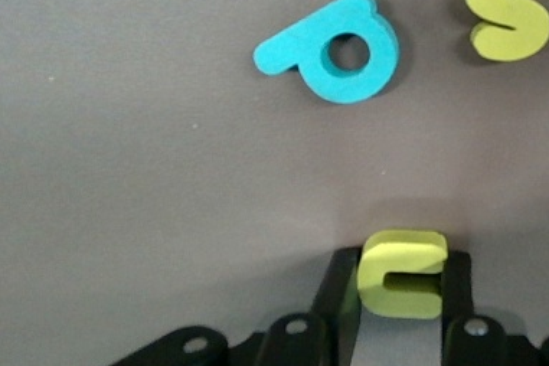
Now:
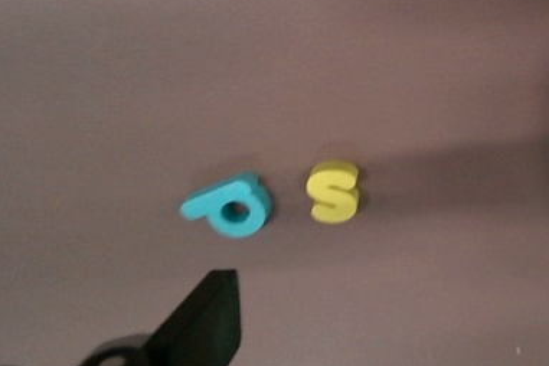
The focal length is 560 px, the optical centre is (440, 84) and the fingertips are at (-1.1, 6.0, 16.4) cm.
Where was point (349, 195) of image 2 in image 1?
[538, 4]
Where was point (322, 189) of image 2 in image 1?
out of view
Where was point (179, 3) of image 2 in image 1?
out of view
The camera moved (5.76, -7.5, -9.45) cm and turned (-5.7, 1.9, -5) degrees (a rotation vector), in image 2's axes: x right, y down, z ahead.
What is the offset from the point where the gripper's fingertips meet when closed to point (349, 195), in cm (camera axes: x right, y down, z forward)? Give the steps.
In image 1: (538, 4)
Lens distortion: small
With the camera's turn undone = (538, 4) rotated by (5.7, -1.9, 5) degrees = (530, -45)
Shift in y = -45 - 195 = -240 px
Pixels from centre = -45 - 84 = -129 px
Depth = (focal length × move down - pixels from centre × move ahead) / shift = (560 × (-7.5) - (-129) × (-9.45)) / (-240) = (-4200 - 1219.05) / (-240) = -5419.05 / (-240) = 22.6 cm
Right of the camera = (x - centre x) × depth / focal length = (349 - 440) × 22.6 / 560 = -3.7 cm
Down from the camera = (y - centre y) × depth / focal length = (195 - 84) × 22.6 / 560 = 4.5 cm
Offset = (right, down, depth) - fingertips = (-3.7, 4.5, 22.6) - (-1.1, 6.0, 16.4) = (-2.6, -1.5, 6.2) cm
Between the fingers? no
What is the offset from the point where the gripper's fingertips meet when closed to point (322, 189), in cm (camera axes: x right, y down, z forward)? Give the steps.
In image 1: out of view, so can't triangulate
Depth ≈ 22.4 cm
Right of the camera = (x - centre x) × depth / focal length = (322 - 440) × 22.4 / 560 = -4.7 cm
Down from the camera = (y - centre y) × depth / focal length = (189 - 84) × 22.4 / 560 = 4.2 cm
Offset = (right, down, depth) - fingertips = (-4.7, 4.2, 22.4) - (-1.1, 6.0, 16.4) = (-3.6, -1.8, 6.0) cm
Between the fingers? no
